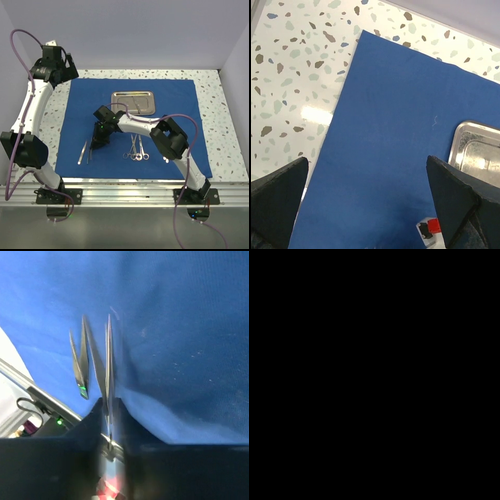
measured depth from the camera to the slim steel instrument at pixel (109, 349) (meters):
0.124
